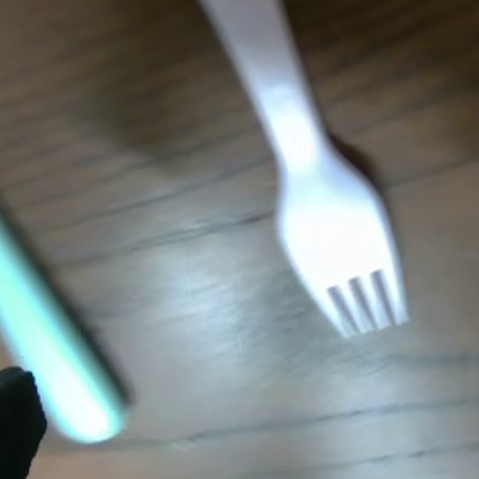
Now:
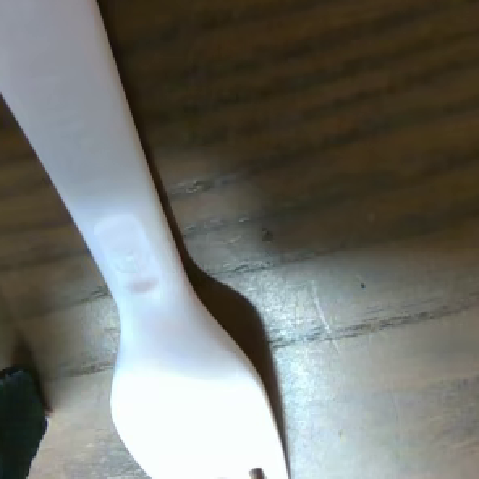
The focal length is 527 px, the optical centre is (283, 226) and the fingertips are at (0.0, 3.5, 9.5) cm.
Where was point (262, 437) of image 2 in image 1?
[385, 253]
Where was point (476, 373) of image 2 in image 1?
out of view
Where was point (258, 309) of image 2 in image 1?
[376, 159]
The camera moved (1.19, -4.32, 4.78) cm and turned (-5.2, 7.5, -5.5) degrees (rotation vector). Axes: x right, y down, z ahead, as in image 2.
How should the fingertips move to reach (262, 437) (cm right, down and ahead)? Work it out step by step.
In image 1: (385, 253)
Lens distortion: small
With the camera's turn undone = (385, 253) rotated by (5.2, -7.5, 5.5) degrees = (314, 211)
Parallax in y = 211 - 437 = -226 px
Pixels from centre = 211 - 226 = -15 px
Depth = (focal length × move down - pixels from centre × move ahead) / parallax = (527 × (-4.32) - (-15) × 4.78) / (-226) = (-2276.64 - (-71.7)) / (-226) = -2204.94 / (-226) = 9.8 cm
Right of the camera = (x - centre x) × depth / focal length = (262 - 283) × 9.8 / 527 = -0.4 cm
Down from the camera = (y - centre y) × depth / focal length = (437 - 226) × 9.8 / 527 = 3.9 cm
From the fingertips = (right, down, depth) - fingertips = (-0.4, 3.9, 9.8) - (0.0, 3.5, 9.5) = (-0.4, 0.4, 0.3) cm
Between the fingers? yes
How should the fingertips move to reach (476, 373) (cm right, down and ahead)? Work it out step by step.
In image 1: out of view, so can't triangulate
Depth by eye ≈ 9.9 cm
Right of the camera = (x - centre x) × depth / focal length = (476 - 283) × 9.9 / 527 = 3.6 cm
Down from the camera = (y - centre y) × depth / focal length = (373 - 226) × 9.9 / 527 = 2.8 cm
From the fingertips = (right, down, depth) - fingertips = (3.6, 2.8, 9.9) - (0.0, 3.5, 9.5) = (3.6, -0.7, 0.4) cm
Between the fingers? maybe
